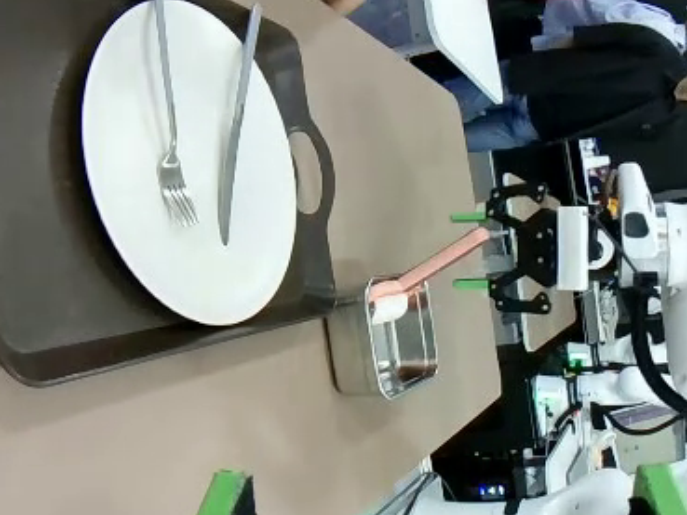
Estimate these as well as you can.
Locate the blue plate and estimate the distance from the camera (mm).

I can't find the blue plate in this picture.

